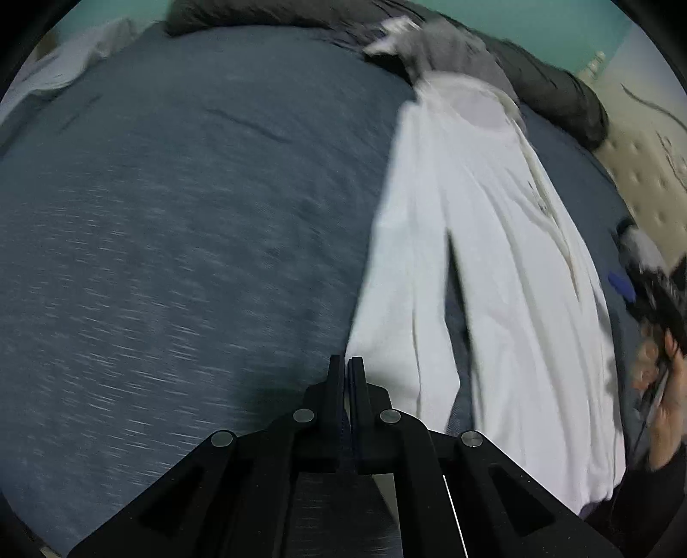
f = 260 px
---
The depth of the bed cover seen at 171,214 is 16.7cm.
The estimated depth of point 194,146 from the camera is 19.8cm.
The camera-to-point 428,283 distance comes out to 18.1cm.
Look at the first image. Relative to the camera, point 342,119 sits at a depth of 26.6cm.
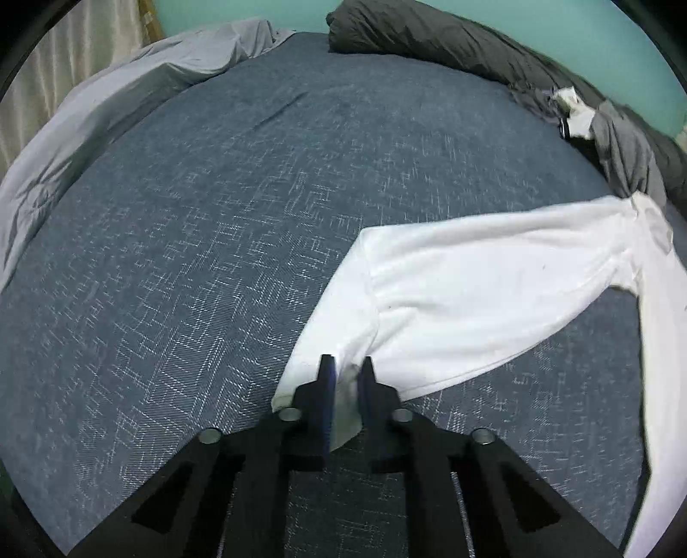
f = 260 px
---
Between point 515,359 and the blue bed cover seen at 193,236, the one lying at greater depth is the blue bed cover seen at 193,236.
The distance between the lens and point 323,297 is 14.5cm.
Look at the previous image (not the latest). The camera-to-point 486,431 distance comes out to 14.5cm.
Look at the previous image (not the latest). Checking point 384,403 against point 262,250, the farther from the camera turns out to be point 262,250.
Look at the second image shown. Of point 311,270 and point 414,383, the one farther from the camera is point 311,270.
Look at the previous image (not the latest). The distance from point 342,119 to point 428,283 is 22.1cm.
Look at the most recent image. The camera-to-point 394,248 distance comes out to 15.9cm.
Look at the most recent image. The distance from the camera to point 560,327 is 14.6cm.
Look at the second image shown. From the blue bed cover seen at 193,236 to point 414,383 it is 17.0cm.
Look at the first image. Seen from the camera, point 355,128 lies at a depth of 26.3cm.
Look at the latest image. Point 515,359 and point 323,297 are 12.3cm apart.
